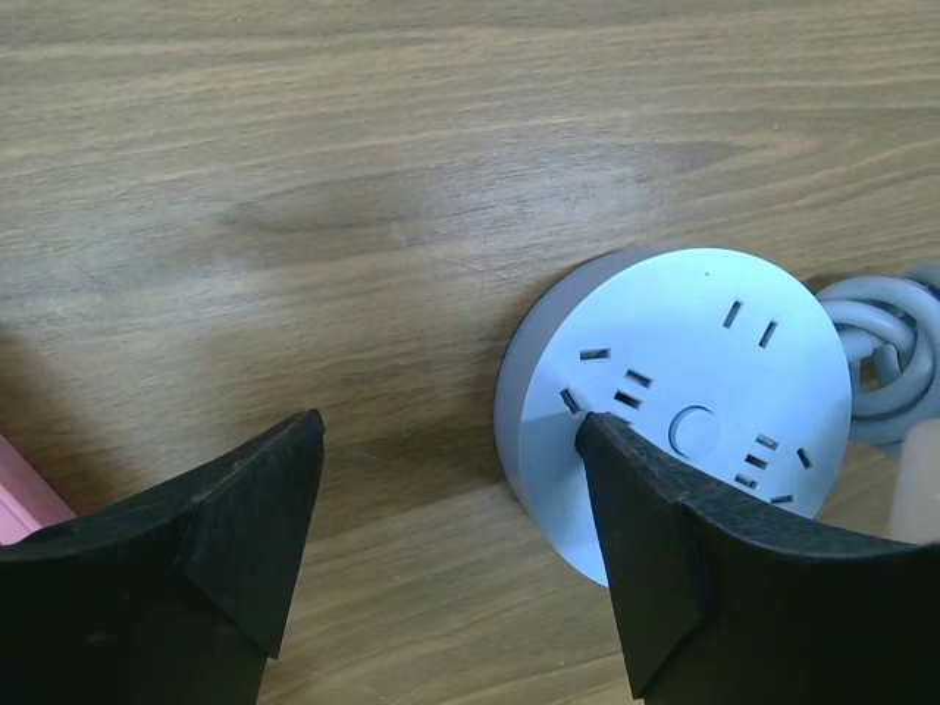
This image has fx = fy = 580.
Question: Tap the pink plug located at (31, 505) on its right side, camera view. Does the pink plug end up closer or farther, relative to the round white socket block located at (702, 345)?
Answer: farther

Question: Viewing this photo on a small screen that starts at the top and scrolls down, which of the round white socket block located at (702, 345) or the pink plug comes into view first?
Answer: the round white socket block

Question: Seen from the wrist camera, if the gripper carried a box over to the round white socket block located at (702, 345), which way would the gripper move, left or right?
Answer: right

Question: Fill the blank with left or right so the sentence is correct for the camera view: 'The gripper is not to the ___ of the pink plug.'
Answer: left

